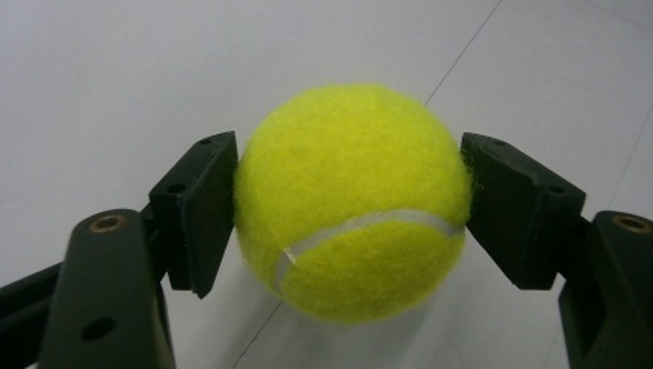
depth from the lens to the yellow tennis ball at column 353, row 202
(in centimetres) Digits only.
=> 7.6
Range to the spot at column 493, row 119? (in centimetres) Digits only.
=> 15.8
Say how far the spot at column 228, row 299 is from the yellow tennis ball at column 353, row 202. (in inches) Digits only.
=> 2.9
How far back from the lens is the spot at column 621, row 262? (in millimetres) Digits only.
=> 60
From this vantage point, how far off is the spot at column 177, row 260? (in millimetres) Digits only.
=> 79
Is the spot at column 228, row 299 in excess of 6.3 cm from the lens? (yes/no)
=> Yes.
